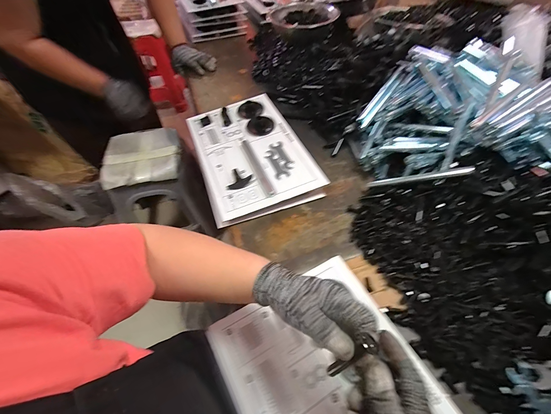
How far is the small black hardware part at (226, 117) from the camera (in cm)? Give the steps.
Edge pixels: (222, 107), (229, 125)
Physical size across the view: about 5.0 cm
Size in pixels = sqrt((229 - 222)^2 + (125 - 107)^2) = 19 px
Focal length: about 260 px
Distance = focal length * physical size / size in pixels = 260 * 5.0 / 19 = 68.4 cm
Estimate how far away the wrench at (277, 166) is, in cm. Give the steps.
Edge pixels: (273, 149), (287, 177)
Physical size across the view: about 6.9 cm
Size in pixels = sqrt((287 - 273)^2 + (177 - 149)^2) = 31 px
Distance = focal length * physical size / size in pixels = 260 * 6.9 / 31 = 57.9 cm
